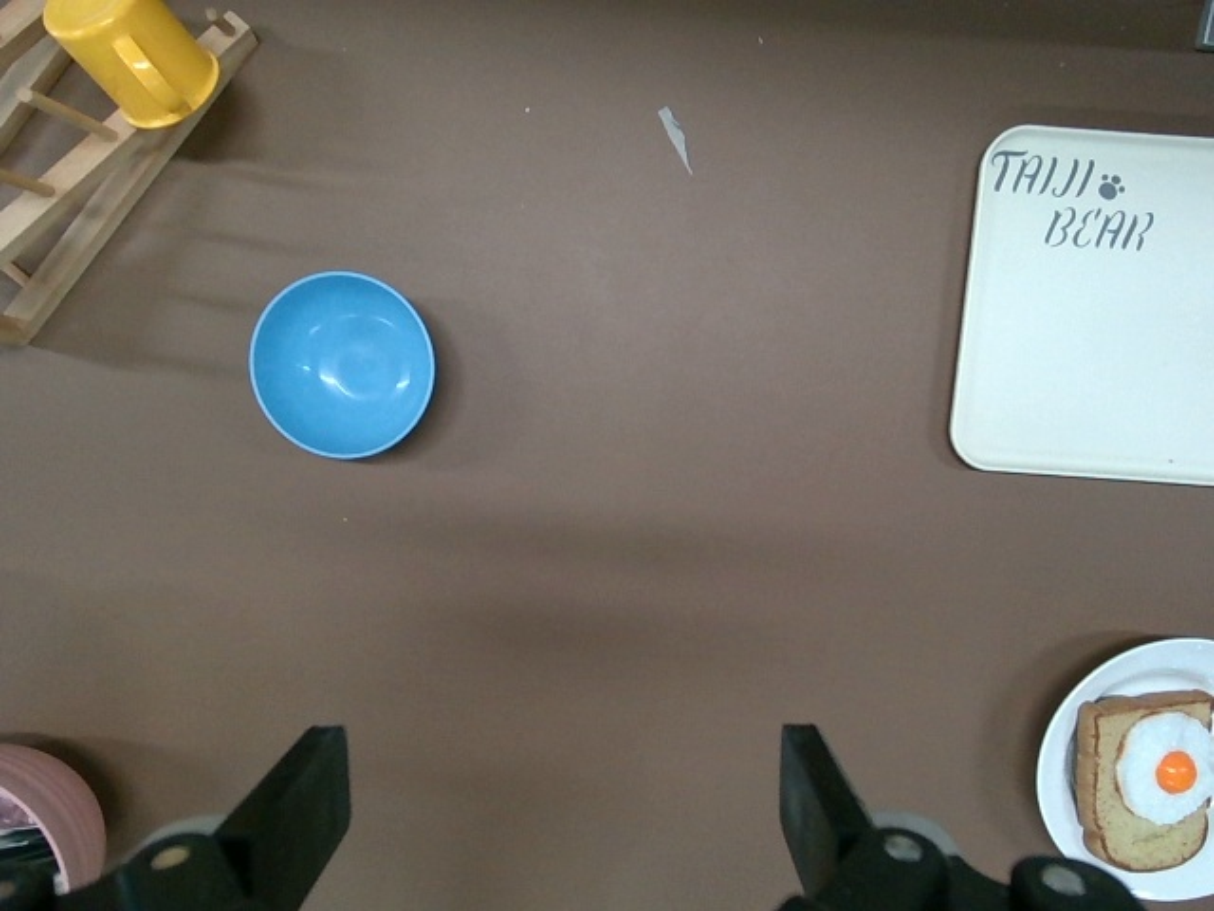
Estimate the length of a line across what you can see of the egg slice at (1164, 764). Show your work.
Actual span ~ 9.0 cm
Edges: (1164, 712), (1164, 824)
Apparent span = 824 - 712 = 112 px
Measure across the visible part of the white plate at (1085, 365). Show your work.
Actual span ~ 26.2 cm
Edges: (1080, 474), (1104, 131)
Apparent span = sqrt((1104 - 1080)**2 + (474 - 131)**2) = 344 px
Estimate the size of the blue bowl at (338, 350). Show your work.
Actual span ~ 13.5 cm
Edges: (342, 272), (342, 458)
Apparent span = 458 - 272 = 186 px
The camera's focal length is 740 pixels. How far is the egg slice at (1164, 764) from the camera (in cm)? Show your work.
Distance from the camera = focal length * actual span / apparent span = 740 * 9.0 / 112 = 59.5 cm
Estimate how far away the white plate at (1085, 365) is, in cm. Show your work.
Distance from the camera = focal length * actual span / apparent span = 740 * 26.2 / 344 = 56.4 cm
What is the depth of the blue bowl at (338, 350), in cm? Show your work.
Distance from the camera = focal length * actual span / apparent span = 740 * 13.5 / 186 = 53.7 cm
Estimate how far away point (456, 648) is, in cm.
60.6
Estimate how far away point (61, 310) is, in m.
0.58
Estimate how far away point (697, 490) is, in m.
0.59
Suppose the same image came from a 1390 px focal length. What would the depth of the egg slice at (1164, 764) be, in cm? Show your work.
Distance from the camera = focal length * actual span / apparent span = 1390 * 9.0 / 112 = 111.7 cm
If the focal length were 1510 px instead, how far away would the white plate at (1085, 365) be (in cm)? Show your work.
Distance from the camera = focal length * actual span / apparent span = 1510 * 26.2 / 344 = 115.0 cm
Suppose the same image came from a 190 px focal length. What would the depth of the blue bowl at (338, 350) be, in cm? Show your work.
Distance from the camera = focal length * actual span / apparent span = 190 * 13.5 / 186 = 13.8 cm
